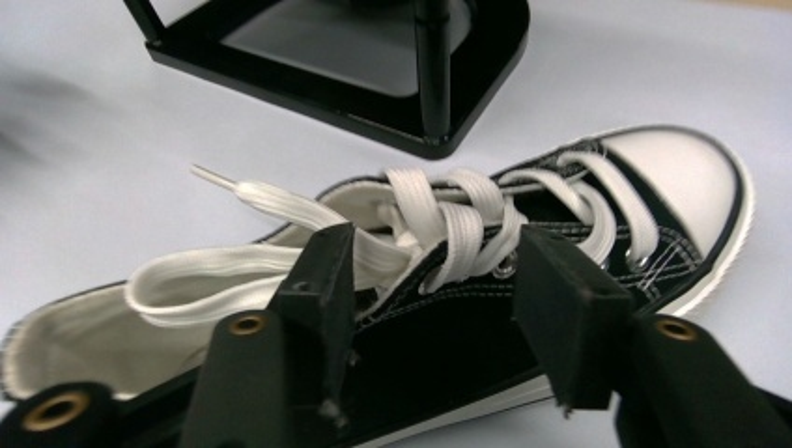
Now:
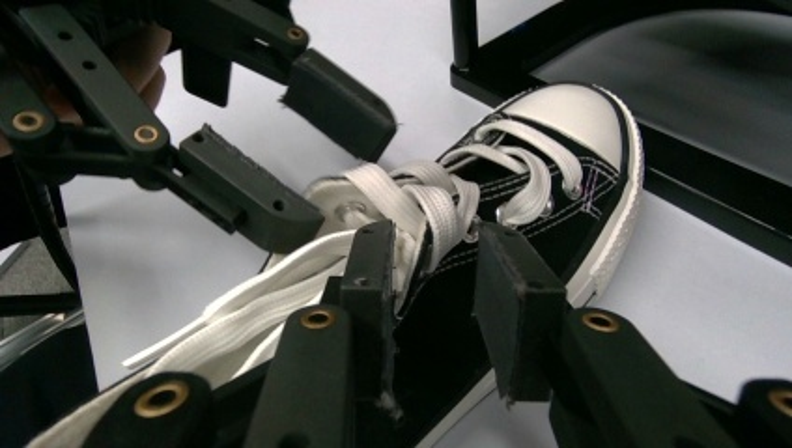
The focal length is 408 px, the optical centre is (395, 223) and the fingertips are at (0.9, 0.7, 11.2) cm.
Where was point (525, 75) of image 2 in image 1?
[216, 43]
